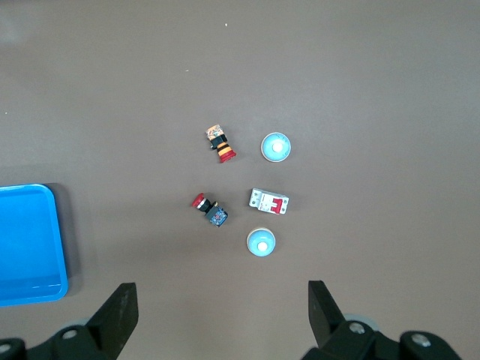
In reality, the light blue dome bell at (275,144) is 2.4 inches wide.
